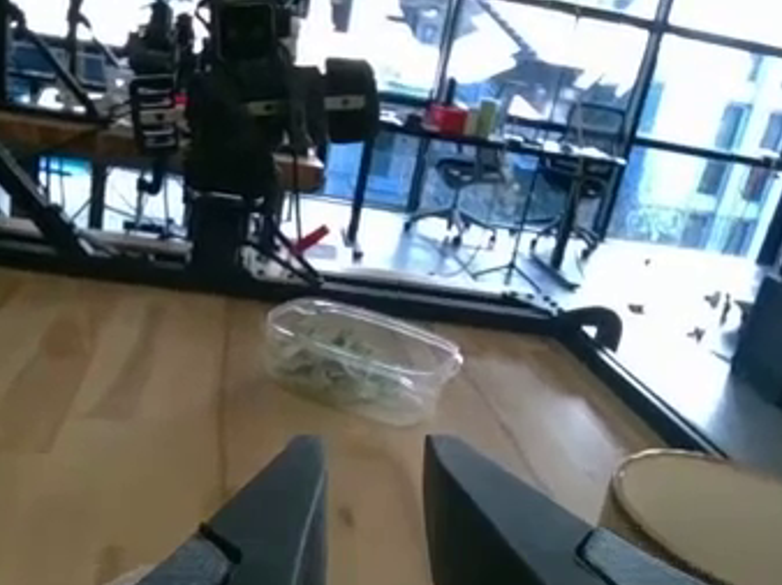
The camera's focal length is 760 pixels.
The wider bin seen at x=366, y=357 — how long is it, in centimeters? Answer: 13.9
